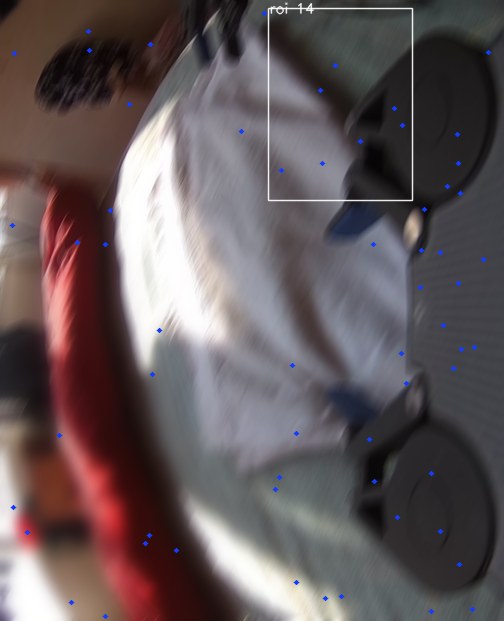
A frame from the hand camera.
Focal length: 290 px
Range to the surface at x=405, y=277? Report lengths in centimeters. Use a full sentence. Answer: The z-distance from the camera to the surface at x=405, y=277 is 14.3cm.
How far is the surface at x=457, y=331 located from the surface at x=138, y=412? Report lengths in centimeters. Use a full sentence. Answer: Taking depth into account, the surface at x=457, y=331 and the surface at x=138, y=412 are 50.7cm apart.
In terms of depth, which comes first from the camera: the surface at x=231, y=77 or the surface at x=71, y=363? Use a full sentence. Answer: Looking at the surface at x=231, y=77 and the surface at x=71, y=363, what sits nearer the lens is the surface at x=231, y=77.
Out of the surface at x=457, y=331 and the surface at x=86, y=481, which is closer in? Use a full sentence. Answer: Of the surface at x=86, y=481 and the surface at x=457, y=331, the one nearer the lens is the surface at x=457, y=331.
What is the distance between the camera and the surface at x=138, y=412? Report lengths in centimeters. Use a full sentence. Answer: The picture puts the surface at x=138, y=412 at a depth of 45.1cm.
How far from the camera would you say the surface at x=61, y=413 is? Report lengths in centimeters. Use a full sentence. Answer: The distance from the camera to the surface at x=61, y=413 is 51.8cm.
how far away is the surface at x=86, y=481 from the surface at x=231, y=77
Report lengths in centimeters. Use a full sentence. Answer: The real-world distance between the surface at x=231, y=77 and the surface at x=86, y=481 is approximately 71.4cm.
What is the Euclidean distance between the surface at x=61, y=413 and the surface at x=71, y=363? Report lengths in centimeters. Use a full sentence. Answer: A string stretched from the surface at x=61, y=413 to the surface at x=71, y=363 would measure 15.8cm.
